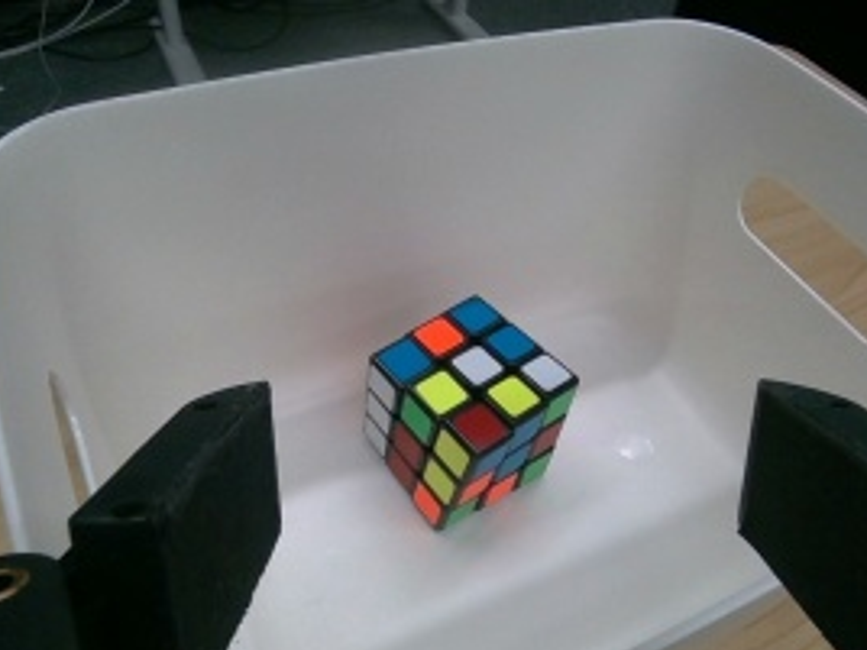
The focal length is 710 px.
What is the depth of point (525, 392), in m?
0.252
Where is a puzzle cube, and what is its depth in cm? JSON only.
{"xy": [470, 389], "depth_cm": 25.0}
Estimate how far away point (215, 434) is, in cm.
8.3
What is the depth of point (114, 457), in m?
0.246
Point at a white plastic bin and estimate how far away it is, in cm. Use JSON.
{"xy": [228, 227], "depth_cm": 23.3}
